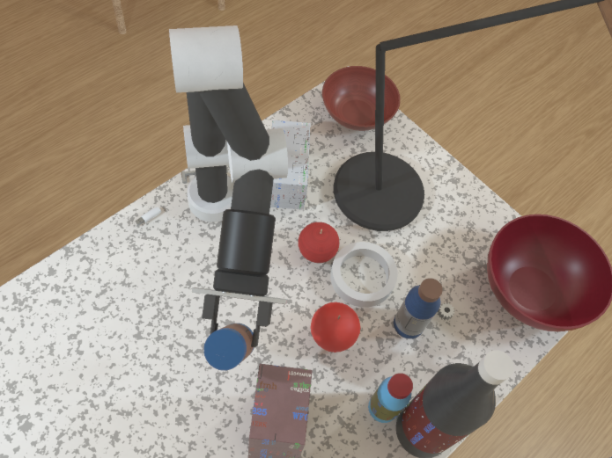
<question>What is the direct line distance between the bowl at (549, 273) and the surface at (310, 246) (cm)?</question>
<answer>39.2 centimetres</answer>
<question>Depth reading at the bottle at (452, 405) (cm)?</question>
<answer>69.3 centimetres</answer>
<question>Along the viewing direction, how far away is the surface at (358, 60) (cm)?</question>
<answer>235.5 centimetres</answer>
